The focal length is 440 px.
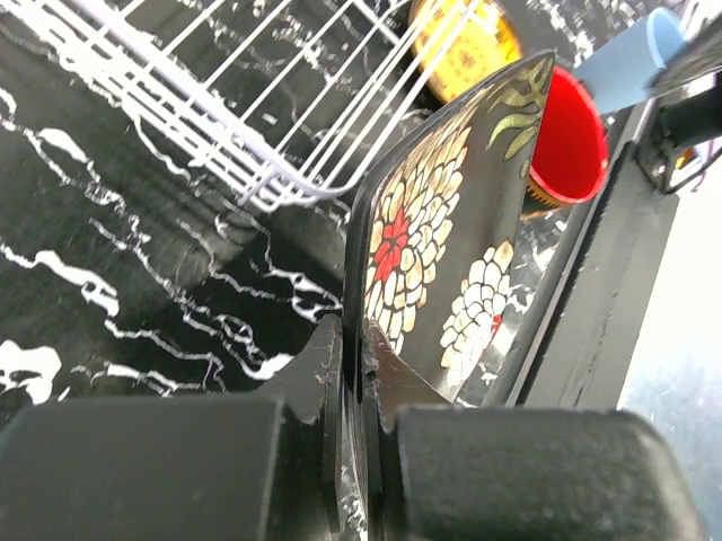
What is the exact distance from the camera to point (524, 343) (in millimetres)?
424

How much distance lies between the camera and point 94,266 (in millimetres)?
259

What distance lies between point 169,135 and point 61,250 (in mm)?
99

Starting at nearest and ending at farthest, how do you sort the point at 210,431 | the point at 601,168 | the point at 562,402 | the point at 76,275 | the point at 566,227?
1. the point at 210,431
2. the point at 76,275
3. the point at 601,168
4. the point at 562,402
5. the point at 566,227

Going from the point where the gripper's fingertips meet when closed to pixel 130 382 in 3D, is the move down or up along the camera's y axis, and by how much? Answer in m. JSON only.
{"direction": "down", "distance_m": 0.045}

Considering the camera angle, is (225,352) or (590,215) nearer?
(225,352)

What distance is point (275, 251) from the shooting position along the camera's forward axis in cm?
31.4

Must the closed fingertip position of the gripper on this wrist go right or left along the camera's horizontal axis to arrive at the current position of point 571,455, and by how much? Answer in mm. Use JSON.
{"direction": "right", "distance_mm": 17}

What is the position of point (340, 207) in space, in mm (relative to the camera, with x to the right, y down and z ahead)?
(-18, -52, 345)

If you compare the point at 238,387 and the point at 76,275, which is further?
the point at 238,387

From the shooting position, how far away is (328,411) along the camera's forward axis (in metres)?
0.085

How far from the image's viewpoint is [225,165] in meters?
0.305

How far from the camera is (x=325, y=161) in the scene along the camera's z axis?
344 millimetres

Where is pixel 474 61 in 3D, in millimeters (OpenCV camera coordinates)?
(112, -213, 436)

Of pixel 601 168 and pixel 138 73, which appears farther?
pixel 601 168

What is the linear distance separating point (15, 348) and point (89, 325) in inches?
1.42

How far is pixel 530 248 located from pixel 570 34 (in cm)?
29.6

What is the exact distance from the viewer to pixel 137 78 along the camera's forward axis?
28.5cm

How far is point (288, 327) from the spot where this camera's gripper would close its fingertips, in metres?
0.170

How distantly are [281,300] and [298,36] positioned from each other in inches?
8.32

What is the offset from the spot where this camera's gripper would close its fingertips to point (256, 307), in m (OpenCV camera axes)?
(-0.071, 0.003, 0.153)

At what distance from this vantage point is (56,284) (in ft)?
0.815

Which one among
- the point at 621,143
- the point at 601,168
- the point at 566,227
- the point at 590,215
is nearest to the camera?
the point at 601,168

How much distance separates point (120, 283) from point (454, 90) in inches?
13.05

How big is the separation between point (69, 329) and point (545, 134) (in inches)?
14.66

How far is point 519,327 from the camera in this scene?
421 mm

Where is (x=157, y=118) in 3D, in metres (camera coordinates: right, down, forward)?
(-0.135, -0.103, 0.287)
